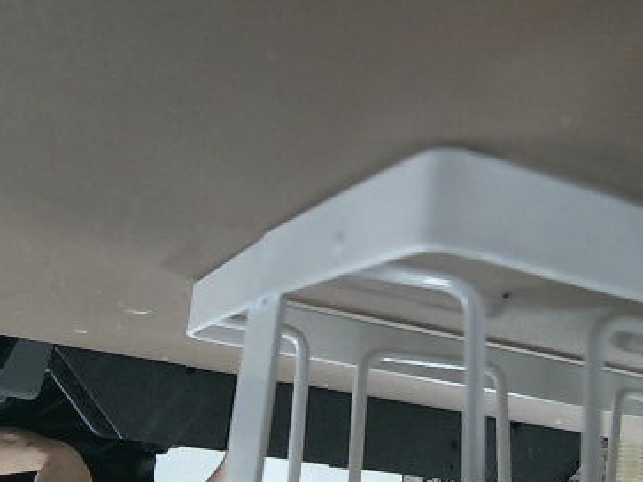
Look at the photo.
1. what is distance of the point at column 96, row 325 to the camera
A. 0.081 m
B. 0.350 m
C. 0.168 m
B.
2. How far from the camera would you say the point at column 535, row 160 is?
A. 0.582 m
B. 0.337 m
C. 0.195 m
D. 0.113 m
D.
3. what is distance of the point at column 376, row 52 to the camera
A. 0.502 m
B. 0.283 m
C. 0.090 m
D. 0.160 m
C.
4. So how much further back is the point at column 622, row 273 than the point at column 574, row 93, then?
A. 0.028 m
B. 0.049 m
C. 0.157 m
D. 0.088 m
A.
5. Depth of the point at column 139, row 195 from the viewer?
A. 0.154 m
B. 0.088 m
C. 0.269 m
A.
